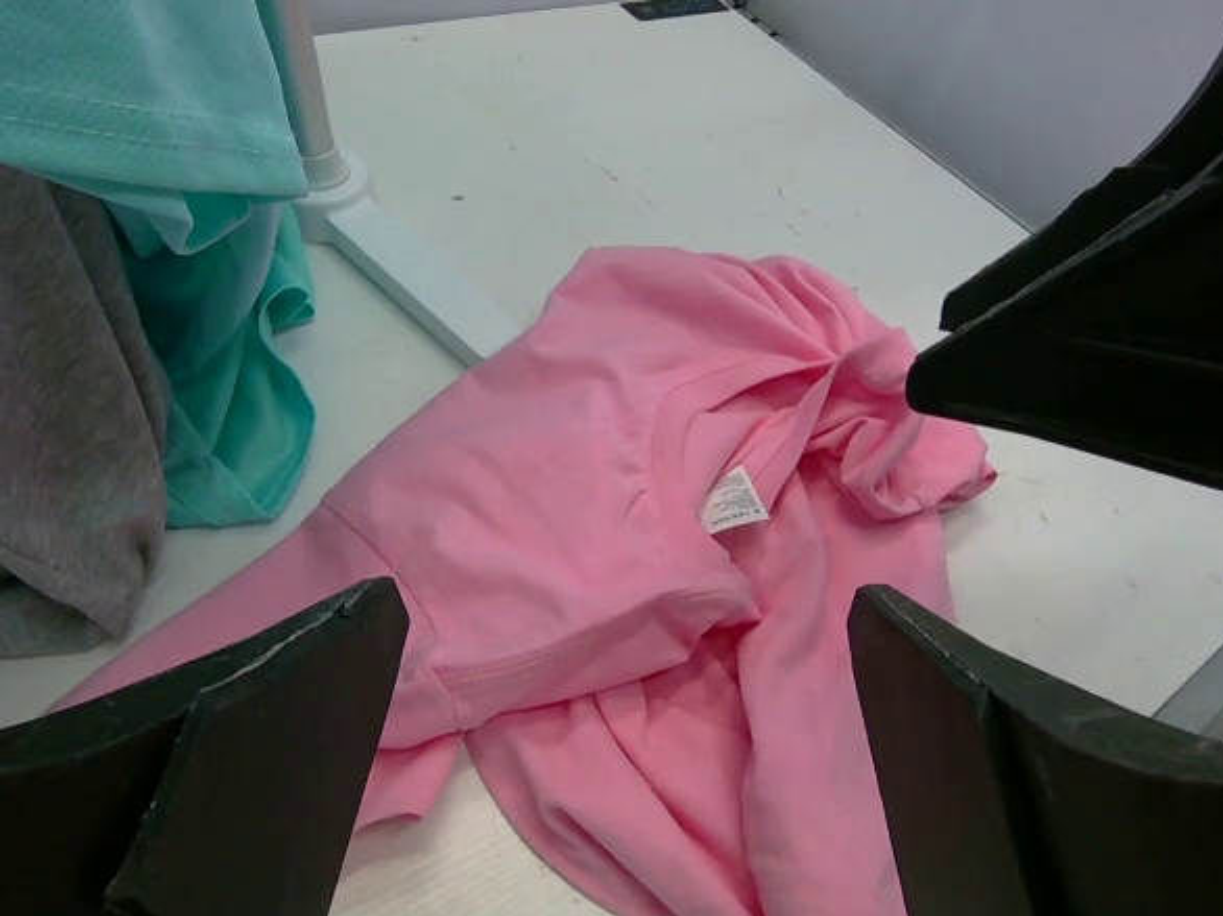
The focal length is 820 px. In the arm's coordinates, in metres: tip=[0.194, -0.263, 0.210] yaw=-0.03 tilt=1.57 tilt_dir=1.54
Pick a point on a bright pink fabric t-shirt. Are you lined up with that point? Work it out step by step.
Bright pink fabric t-shirt: pixel (637, 668)
Going straight down, the gripper lands at: (524, 885)
Offset right in the image ~ 0.034 m
Offset up in the image ~ 0.074 m
Image right, in the arm's axes = (cos(yaw), sin(yaw)) = (cos(-0.03), sin(-0.03)) = (1.000, -0.030)
Image up, in the arm's axes = (-sin(yaw), cos(yaw)) = (0.030, 1.000)
Move = offset right * image right + offset up * image up = 0.034 * (1.000, -0.030) + 0.074 * (0.030, 1.000) = (0.036, 0.073) m
Goal = tip + move = (0.194, -0.263) + (0.036, 0.073) = (0.230, -0.190) m
Length of the move = sqrt(0.036**2 + 0.073**2) = 0.081 m
Lined up (within 0.02 m)? 0.081 >= 0.02, so no
